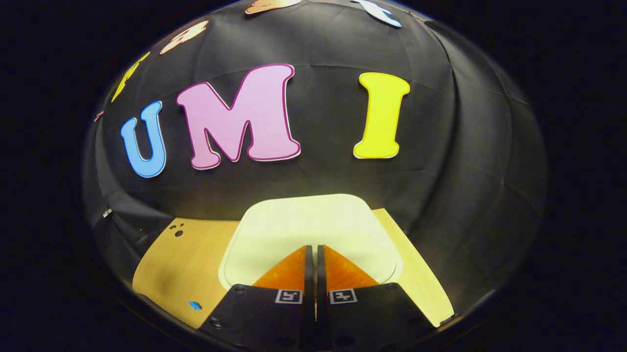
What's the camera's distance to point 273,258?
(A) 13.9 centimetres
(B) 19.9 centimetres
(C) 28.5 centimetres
(A)
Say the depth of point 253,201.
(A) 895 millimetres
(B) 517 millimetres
(B)
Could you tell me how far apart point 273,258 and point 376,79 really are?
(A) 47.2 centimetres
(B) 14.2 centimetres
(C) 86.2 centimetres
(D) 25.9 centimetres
(A)
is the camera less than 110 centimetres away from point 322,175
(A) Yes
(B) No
(A)
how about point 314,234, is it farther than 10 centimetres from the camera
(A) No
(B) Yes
(B)
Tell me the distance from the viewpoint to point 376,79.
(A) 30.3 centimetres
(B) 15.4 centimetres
(A)
